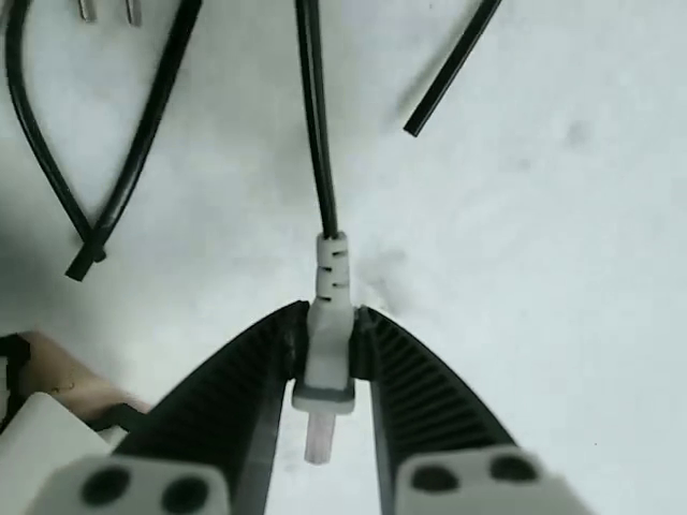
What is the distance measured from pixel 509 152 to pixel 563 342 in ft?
0.269

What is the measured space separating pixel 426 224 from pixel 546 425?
0.109 meters

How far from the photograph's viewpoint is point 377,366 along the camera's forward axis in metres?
0.109

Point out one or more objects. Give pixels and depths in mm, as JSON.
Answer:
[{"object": "white plug", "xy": [325, 340], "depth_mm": 124}, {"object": "desk", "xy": [558, 216], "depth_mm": 171}]

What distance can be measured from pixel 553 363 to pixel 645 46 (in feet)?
0.386

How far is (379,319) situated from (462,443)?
4.7cm

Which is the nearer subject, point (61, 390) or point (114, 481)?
point (114, 481)

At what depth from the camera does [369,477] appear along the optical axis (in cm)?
21.2

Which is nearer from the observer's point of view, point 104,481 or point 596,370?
point 104,481

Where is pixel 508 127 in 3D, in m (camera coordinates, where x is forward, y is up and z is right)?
(0.157, 0.040, 0.055)

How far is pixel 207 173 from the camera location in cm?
15.5

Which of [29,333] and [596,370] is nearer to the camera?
[29,333]

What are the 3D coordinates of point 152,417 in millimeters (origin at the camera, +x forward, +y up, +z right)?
(90, -31, -34)

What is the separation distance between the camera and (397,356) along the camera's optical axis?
111 mm

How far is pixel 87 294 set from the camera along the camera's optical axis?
168 millimetres

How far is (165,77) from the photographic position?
140 mm

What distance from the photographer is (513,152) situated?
0.161 metres

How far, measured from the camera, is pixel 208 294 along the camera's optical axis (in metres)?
0.172
